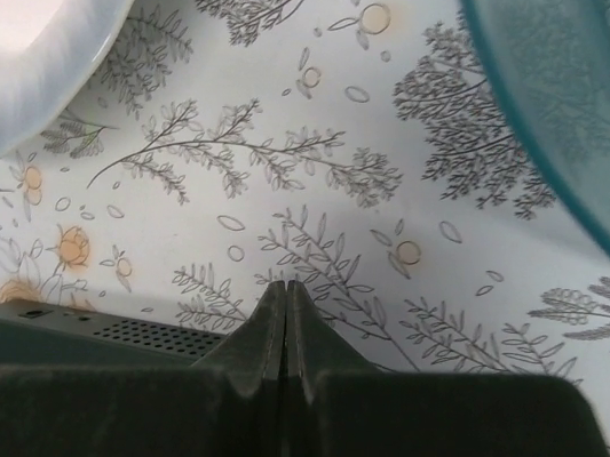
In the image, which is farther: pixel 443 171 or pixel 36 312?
pixel 36 312

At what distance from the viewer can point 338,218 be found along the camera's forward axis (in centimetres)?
14.6

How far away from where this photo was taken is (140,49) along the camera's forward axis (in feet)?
0.54

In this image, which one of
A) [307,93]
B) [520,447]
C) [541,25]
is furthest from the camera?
[307,93]

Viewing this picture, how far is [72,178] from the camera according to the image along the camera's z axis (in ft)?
0.61

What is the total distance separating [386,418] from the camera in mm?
32

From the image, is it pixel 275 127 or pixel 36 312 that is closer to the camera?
pixel 275 127

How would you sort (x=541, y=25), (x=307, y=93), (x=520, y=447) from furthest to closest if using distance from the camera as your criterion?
1. (x=307, y=93)
2. (x=541, y=25)
3. (x=520, y=447)

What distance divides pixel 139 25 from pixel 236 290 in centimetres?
10.5

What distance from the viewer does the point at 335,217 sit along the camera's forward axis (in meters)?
0.15

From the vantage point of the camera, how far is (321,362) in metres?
0.08

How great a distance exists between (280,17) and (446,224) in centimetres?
8.3

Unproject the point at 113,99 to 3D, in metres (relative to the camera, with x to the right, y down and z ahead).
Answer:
(-0.075, -0.050, 0.174)

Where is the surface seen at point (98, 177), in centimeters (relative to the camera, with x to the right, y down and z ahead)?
(-8.5, -2.1, 18.2)

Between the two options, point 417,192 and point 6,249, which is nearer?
point 417,192

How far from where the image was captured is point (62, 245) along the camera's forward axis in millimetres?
195

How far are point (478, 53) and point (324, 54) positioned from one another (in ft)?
0.15

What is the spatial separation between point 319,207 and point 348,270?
0.89 inches

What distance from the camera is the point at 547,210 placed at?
124mm

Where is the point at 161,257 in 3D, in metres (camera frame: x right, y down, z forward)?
(-0.056, 0.011, 0.175)

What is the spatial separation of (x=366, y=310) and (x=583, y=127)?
7.9 centimetres

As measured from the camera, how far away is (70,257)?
194 mm

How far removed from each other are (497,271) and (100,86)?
0.16 meters
